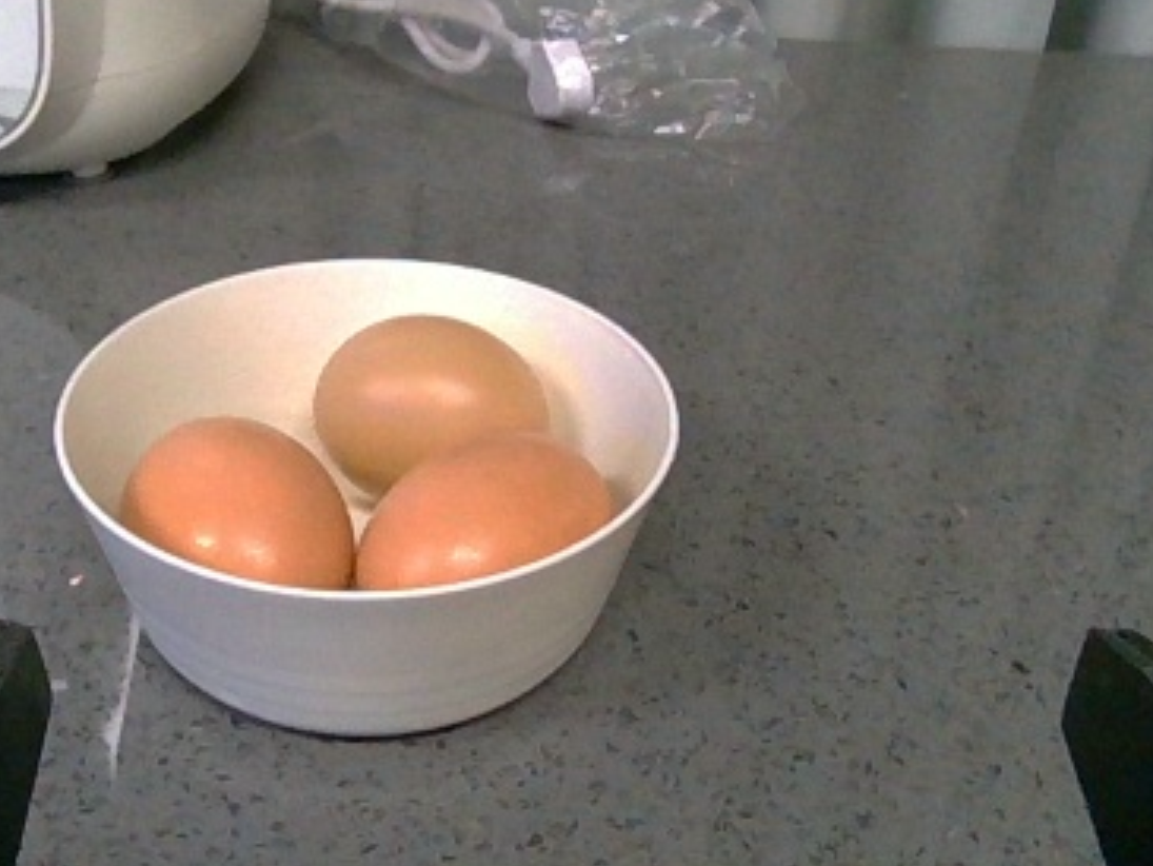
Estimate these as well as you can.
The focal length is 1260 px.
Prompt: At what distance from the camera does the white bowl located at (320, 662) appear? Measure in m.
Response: About 0.208 m.

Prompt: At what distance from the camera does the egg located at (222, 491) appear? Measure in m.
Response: About 0.228 m.

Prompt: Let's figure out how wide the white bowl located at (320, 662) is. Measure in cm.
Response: About 10.7 cm.

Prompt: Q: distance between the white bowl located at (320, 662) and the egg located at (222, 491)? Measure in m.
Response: About 0.039 m.

